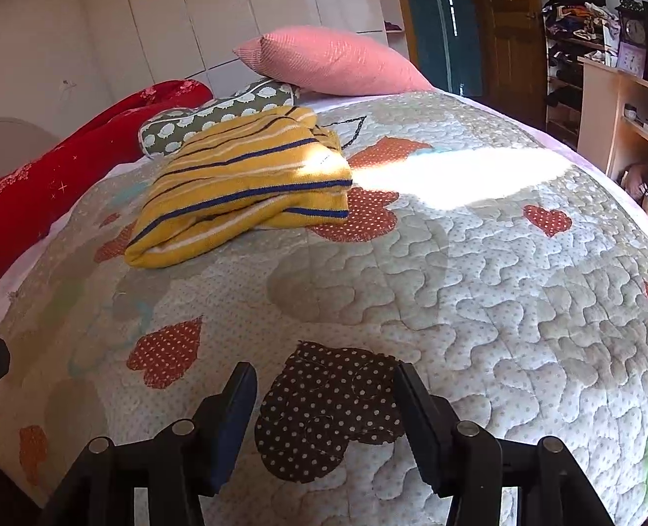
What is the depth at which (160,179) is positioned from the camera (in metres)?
0.270

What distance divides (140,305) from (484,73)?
338.6cm

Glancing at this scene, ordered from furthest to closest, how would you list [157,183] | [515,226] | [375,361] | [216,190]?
[157,183] > [216,190] > [515,226] > [375,361]

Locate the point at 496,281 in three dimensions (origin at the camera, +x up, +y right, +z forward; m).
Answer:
(-0.009, 0.105, 0.163)

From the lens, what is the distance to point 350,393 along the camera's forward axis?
12.8cm

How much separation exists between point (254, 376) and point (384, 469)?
0.067 m

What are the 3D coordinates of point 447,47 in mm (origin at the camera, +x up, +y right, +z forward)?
(2198, 1222, 2297)

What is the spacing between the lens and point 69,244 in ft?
1.309

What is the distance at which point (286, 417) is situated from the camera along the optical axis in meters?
0.125

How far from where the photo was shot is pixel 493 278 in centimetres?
16.5

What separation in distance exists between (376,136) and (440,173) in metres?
0.145

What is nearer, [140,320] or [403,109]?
[140,320]

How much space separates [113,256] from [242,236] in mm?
195

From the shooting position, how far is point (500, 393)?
0.109m

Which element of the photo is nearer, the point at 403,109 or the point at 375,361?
the point at 375,361

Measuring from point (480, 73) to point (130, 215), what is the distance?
133.67 inches

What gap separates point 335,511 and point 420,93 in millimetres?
697

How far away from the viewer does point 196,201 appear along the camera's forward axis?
8.80 inches

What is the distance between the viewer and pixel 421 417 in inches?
3.14

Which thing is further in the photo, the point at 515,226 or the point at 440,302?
the point at 515,226

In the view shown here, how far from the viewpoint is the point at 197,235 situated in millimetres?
240

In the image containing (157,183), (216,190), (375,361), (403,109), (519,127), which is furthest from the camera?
(403,109)

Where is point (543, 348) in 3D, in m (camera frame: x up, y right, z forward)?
(-0.040, 0.111, 0.120)
